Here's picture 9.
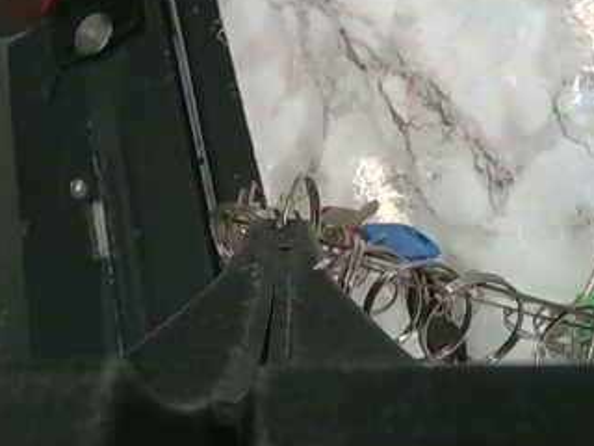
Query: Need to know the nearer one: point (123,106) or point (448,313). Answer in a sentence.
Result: In the depth comparison of point (123,106) and point (448,313), the closer one is point (448,313).
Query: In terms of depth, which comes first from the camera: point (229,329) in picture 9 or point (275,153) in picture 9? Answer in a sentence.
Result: Of point (275,153) in picture 9 and point (229,329) in picture 9, the one nearer the lens is point (229,329) in picture 9.
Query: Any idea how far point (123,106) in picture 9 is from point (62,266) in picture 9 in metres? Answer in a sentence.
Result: The actual distance between point (123,106) in picture 9 and point (62,266) in picture 9 is close to 0.100 meters.
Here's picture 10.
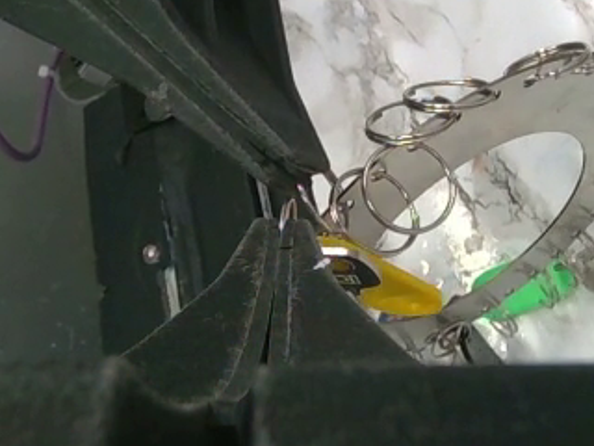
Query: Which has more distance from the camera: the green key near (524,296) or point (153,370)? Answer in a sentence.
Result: Checking point (153,370) against the green key near (524,296), the farther from the camera turns out to be the green key near (524,296).
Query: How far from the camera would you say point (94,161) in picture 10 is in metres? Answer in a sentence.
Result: From the lens, point (94,161) in picture 10 is about 0.505 meters away.
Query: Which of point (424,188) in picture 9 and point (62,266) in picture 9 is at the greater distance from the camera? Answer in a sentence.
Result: Of point (424,188) in picture 9 and point (62,266) in picture 9, the camera is farther from point (62,266) in picture 9.
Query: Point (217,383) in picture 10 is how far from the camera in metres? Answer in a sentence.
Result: From where the picture was taken, point (217,383) in picture 10 is about 0.073 meters away.
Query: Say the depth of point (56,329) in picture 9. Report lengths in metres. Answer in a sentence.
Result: The estimated depth of point (56,329) in picture 9 from the camera is 0.418 meters.
